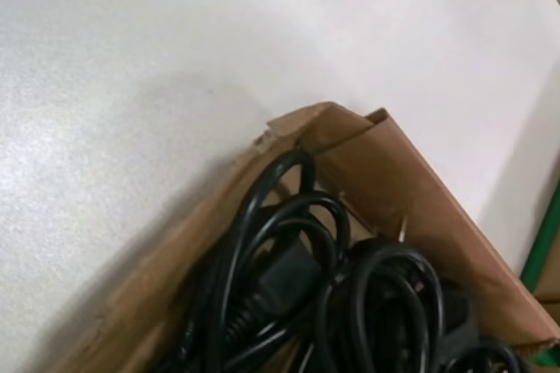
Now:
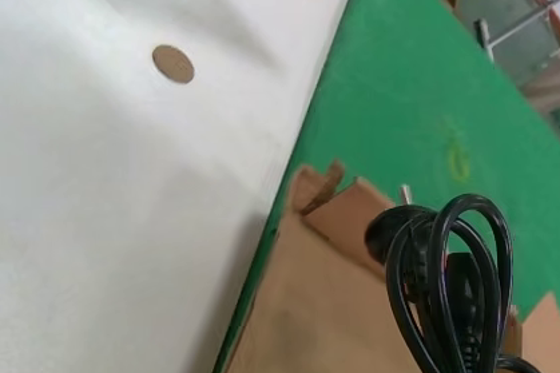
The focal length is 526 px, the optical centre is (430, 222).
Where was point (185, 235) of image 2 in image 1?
[557, 99]
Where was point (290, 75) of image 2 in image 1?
out of view
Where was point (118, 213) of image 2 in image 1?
[536, 74]
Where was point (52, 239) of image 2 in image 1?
[516, 76]
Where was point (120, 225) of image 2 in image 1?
[536, 81]
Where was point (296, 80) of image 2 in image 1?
out of view
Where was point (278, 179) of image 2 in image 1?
out of view
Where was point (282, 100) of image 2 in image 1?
out of view
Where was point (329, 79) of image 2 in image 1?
out of view
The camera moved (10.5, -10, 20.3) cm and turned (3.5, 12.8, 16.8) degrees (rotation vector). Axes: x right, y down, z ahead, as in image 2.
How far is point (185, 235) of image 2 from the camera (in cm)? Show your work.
Same point in image 1: (557, 99)
Lens distortion: small
With the camera's turn undone = (557, 99) rotated by (-3.5, -12.8, -16.8) degrees = (403, 121)
Parallax in x = 403 − 185 = 218 px
Pixels from centre = 403 − 430 = -27 px
Depth = (focal length × move right − pixels from centre × move ahead) / parallax = (526 × 10.5 − (-27) × 20.3) / 218 = (5523 − (-548.1)) / 218 = 6071.1 / 218 = 27.8 cm
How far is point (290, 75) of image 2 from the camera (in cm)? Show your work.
Same point in image 1: out of view, so can't triangulate
Depth ≈ 39.9 cm
